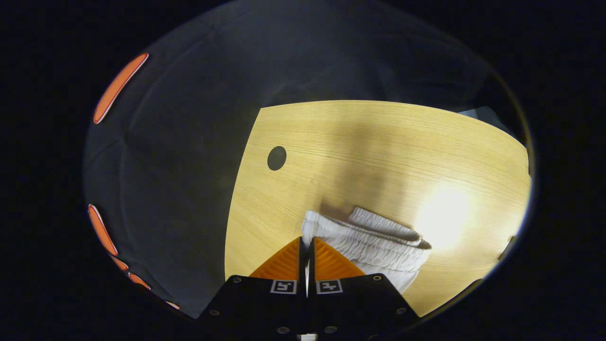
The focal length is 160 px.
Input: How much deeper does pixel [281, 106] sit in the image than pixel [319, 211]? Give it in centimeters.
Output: 11.5 centimeters
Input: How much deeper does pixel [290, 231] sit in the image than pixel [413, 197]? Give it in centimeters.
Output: 9.2 centimeters
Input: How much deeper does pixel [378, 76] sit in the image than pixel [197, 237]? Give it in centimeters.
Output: 12.6 centimeters
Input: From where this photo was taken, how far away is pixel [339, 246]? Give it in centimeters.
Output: 17.7 centimeters
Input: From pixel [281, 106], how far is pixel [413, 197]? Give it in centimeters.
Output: 35.5 centimeters
